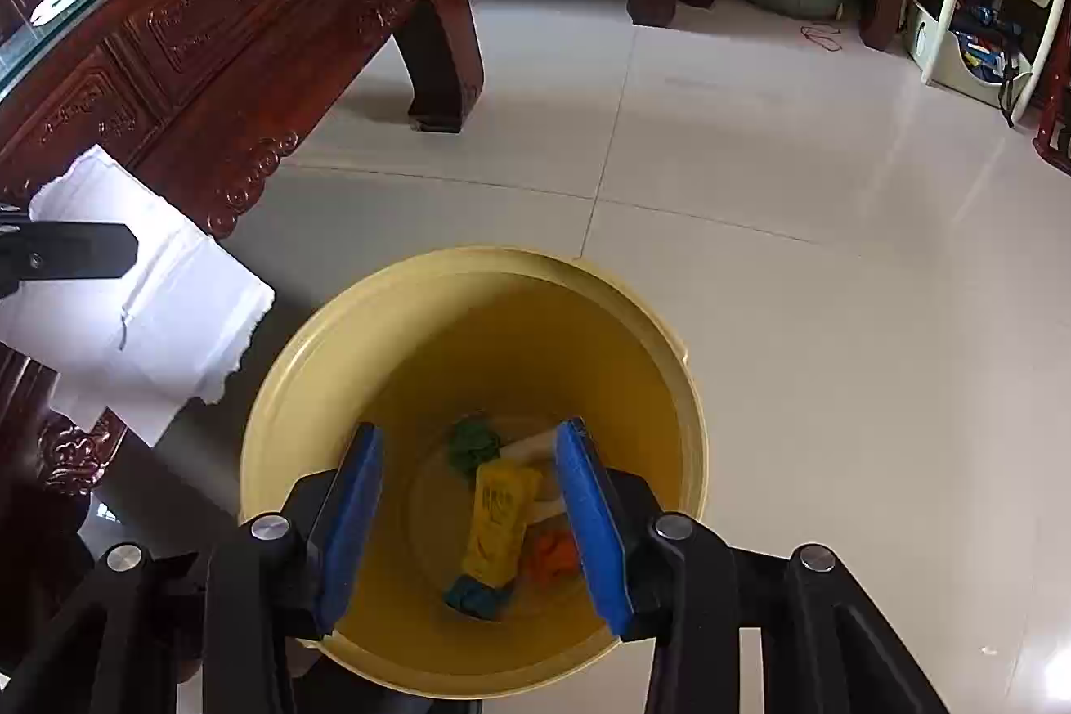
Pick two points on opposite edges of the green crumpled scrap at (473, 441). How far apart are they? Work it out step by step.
Actual size ≈ 5.8 cm
Opposite edges: (448, 459), (492, 428)
Apparent size = √((492 - 448)² + (459 - 428)²) = 54 px
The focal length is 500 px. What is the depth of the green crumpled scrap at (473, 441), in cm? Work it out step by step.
Distance = focal length × actual size / apparent size = 500 × 5.8 / 54 = 53.7 cm
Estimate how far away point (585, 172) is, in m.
0.728
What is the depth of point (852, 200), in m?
0.603
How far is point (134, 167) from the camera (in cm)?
32.2
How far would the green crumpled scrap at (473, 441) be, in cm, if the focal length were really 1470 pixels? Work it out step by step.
Distance = focal length × actual size / apparent size = 1470 × 5.8 / 54 = 157.9 cm
